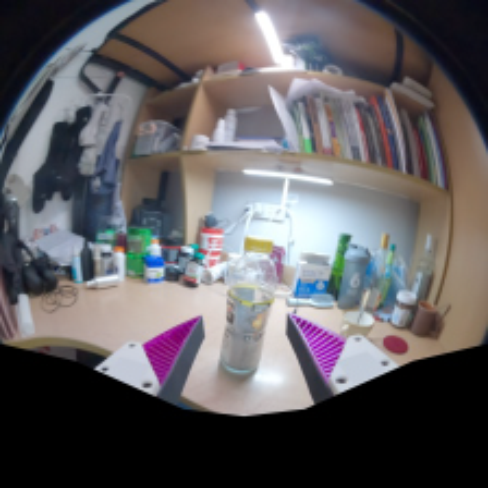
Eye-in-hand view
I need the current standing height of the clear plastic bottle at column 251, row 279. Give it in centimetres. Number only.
20.9
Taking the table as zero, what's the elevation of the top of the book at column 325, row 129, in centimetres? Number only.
71.2
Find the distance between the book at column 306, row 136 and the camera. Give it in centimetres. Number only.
53.6
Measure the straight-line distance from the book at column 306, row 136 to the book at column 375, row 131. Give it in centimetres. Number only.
26.4
